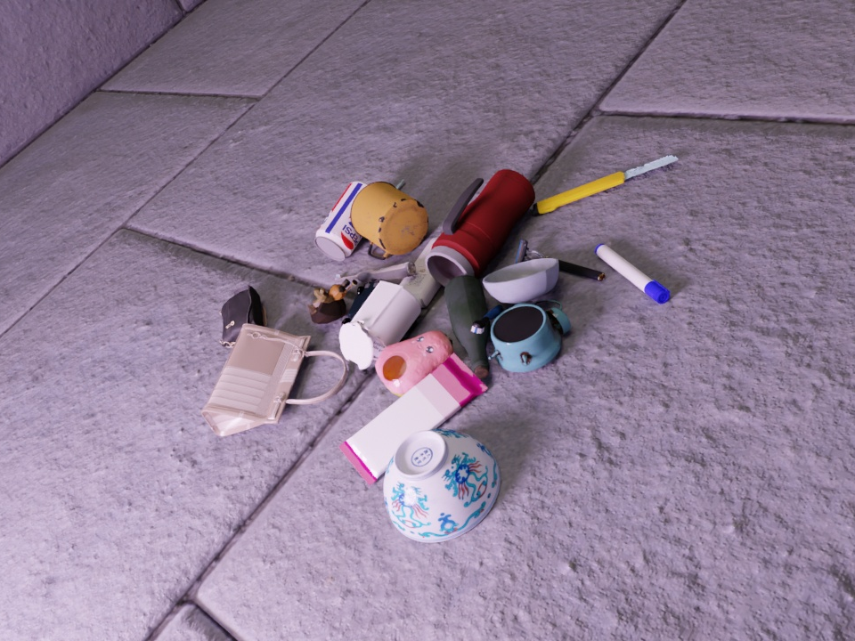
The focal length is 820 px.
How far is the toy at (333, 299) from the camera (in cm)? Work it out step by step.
Edges: (312, 320), (357, 285)
Actual size ≈ 9.1 cm
Size in the image = √((357 - 312)² + (320 - 285)²) = 57 px
Distance from the camera = focal length × actual size / size in the image = 820 × 9.1 / 57 = 130.9 cm
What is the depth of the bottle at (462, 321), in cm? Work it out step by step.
Edges: (460, 276), (483, 379)
Actual size ≈ 14.4 cm
Size in the image = √((483 - 460)² + (379 - 276)²) = 106 px
Distance from the camera = focal length × actual size / size in the image = 820 × 14.4 / 106 = 111.4 cm
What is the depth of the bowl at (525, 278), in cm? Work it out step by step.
Edges: (485, 289), (559, 271)
Actual size ≈ 10.5 cm
Size in the image = √((559 - 485)² + (289 - 271)²) = 76 px
Distance from the camera = focal length × actual size / size in the image = 820 × 10.5 / 76 = 113.3 cm
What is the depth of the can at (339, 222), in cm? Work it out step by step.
Edges: (365, 184), (321, 250)
Actual size ≈ 13.9 cm
Size in the image = √((365 - 321)² + (250 - 184)²) = 79 px
Distance from the camera = focal length × actual size / size in the image = 820 × 13.9 / 79 = 144.3 cm
